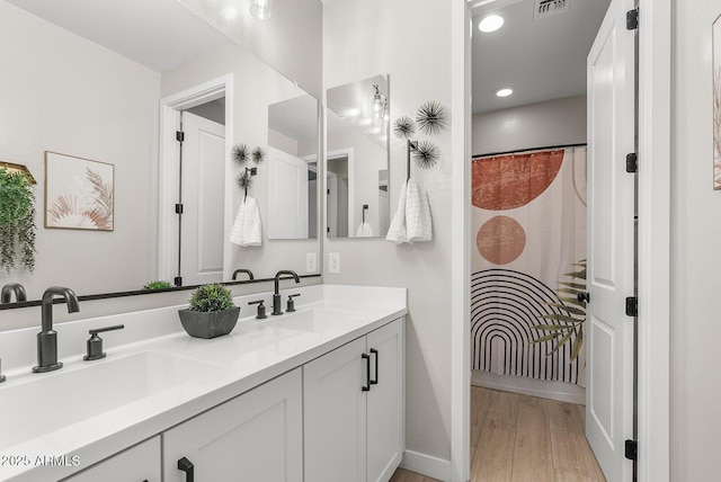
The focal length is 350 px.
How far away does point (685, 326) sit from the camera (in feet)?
4.09

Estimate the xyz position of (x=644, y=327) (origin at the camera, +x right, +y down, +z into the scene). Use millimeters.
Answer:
(1094, 331, 1363)

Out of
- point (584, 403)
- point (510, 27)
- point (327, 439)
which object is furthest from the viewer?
point (584, 403)

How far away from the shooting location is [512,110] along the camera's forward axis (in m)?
3.48

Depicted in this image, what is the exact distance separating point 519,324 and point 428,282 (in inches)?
64.4

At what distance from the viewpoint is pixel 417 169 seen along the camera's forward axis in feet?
5.97

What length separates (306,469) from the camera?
3.39 feet

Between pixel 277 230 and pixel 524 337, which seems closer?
pixel 277 230

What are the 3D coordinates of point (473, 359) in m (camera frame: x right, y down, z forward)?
(1.01, 1.06, 3.15)

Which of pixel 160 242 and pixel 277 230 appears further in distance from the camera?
pixel 277 230

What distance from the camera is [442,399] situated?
1.75 m

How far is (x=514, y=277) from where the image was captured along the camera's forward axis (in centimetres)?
303

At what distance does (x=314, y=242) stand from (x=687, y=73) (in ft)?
5.73

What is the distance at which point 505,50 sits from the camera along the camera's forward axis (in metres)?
2.54

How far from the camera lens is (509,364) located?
118 inches

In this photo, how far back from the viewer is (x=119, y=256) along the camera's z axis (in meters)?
1.15

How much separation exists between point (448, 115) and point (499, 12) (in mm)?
938

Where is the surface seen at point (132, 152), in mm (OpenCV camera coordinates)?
(-758, -294, 1178)

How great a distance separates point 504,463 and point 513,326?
1290 millimetres

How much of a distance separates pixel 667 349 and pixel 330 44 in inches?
86.9

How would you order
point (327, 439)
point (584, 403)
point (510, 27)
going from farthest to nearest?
point (584, 403), point (510, 27), point (327, 439)

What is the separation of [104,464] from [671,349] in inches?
67.8

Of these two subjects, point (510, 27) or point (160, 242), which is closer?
point (160, 242)
